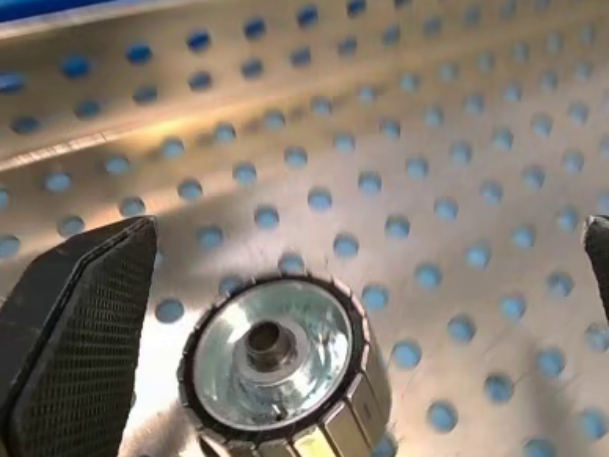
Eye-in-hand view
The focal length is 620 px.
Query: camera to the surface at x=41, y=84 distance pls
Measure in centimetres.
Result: 14.4
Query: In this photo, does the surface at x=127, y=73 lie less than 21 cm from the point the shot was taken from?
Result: Yes.
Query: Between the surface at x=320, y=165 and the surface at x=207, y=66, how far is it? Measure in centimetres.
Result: 4.0
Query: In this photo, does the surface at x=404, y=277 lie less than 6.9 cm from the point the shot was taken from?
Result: No.
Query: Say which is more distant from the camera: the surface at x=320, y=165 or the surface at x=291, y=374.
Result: surface at x=320, y=165
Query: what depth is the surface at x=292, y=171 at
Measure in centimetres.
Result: 15.9
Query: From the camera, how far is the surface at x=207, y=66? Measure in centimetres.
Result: 15.9
